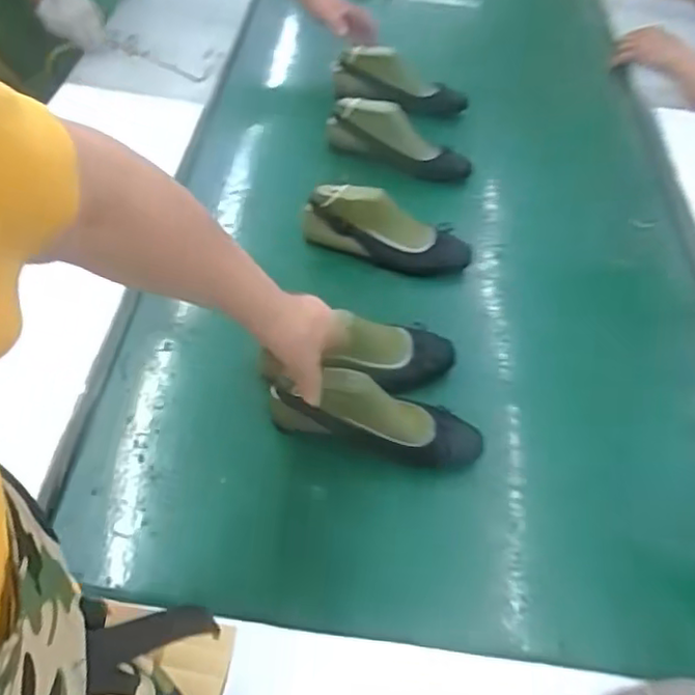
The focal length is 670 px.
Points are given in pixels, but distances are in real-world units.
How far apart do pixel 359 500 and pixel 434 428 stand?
123 millimetres

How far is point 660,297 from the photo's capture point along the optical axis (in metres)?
1.10

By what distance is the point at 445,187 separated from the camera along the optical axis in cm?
116.1

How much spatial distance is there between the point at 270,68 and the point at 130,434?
3.106 feet

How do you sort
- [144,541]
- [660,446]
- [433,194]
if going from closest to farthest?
[144,541] → [660,446] → [433,194]

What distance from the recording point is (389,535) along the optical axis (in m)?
0.75

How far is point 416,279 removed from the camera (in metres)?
1.01

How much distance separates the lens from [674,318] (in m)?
1.07

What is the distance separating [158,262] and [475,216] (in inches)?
30.20

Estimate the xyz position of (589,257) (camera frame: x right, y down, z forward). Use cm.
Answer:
(40.9, -15.2, 115.4)

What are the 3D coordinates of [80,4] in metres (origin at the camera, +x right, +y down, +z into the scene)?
(-0.478, -0.612, 1.170)

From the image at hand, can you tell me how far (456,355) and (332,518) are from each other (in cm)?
27.9

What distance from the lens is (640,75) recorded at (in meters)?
1.48

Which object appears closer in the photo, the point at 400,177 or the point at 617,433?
the point at 617,433

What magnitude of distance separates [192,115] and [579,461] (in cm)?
83.9

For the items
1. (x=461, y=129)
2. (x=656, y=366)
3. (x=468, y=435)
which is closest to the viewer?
(x=468, y=435)

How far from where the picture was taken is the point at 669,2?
69.25 inches

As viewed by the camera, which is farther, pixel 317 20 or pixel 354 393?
pixel 317 20

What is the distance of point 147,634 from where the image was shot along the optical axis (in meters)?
0.43

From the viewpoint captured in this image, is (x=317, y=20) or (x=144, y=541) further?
(x=317, y=20)

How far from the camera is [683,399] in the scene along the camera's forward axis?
949 millimetres

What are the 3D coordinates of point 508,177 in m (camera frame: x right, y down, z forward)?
(0.294, -0.311, 1.240)

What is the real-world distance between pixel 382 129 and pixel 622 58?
0.70m
